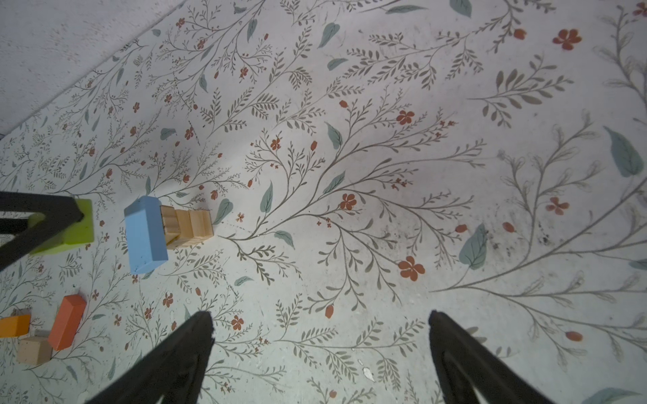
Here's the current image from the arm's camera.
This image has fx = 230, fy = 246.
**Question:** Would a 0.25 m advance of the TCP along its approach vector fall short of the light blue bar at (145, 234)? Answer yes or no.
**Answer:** No.

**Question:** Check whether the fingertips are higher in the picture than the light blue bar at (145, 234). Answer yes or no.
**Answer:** No.

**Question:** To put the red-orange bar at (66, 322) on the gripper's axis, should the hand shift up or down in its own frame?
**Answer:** In the end effector's frame, the vertical direction toward the red-orange bar at (66, 322) is down.

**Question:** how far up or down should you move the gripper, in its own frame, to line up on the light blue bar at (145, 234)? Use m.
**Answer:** For the arm to point straight at the light blue bar at (145, 234), its up/down shift in the gripper frame is 0.030 m down.

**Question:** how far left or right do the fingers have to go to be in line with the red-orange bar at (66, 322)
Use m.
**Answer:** Relative to the jaws, the side-to-side position of the red-orange bar at (66, 322) is 0.346 m to the left.

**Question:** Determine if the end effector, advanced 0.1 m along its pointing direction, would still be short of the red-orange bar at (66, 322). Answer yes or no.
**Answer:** Yes.

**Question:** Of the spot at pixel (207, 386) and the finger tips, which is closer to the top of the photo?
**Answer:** The finger tips are nearer the top of the photo than the spot at pixel (207, 386).

